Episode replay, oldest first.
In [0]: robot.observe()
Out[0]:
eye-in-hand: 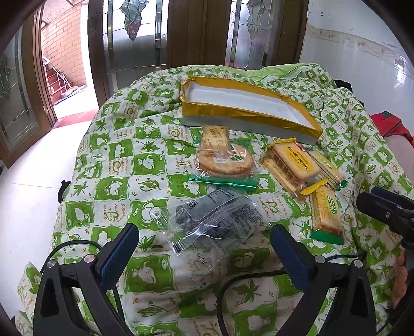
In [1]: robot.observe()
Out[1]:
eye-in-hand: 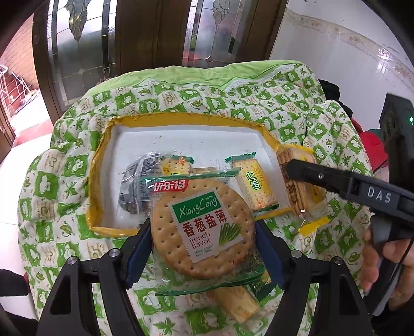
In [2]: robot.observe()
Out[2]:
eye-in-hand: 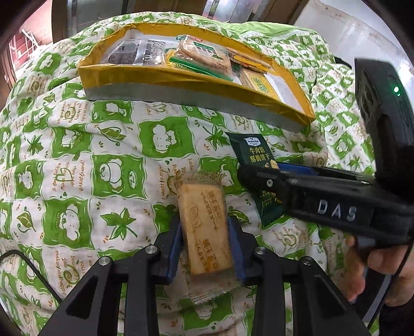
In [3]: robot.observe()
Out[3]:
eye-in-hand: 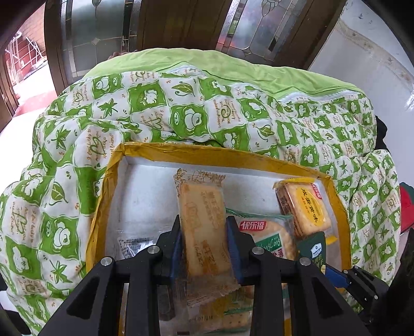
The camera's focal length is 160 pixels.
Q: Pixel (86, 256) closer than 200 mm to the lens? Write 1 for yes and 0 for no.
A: 1
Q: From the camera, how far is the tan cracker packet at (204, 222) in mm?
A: around 102 mm
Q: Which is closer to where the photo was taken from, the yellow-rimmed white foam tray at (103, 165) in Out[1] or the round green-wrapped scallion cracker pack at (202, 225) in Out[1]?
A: the round green-wrapped scallion cracker pack
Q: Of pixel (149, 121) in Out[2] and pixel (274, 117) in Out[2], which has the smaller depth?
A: pixel (149, 121) in Out[2]
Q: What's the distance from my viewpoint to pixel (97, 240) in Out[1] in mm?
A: around 153 mm
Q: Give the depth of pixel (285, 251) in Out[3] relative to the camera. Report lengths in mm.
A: around 127 mm
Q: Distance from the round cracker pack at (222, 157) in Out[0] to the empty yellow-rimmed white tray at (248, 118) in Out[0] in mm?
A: around 99 mm
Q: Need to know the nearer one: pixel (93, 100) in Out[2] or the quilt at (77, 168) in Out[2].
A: the quilt at (77, 168) in Out[2]
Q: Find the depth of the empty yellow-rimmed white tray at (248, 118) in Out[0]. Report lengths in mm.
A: around 241 mm
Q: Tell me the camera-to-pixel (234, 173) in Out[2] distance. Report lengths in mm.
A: around 140 mm
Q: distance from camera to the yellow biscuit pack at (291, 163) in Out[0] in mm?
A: around 198 mm
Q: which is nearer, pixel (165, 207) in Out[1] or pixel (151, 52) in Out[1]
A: pixel (165, 207) in Out[1]
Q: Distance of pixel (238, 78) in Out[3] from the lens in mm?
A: around 300 mm
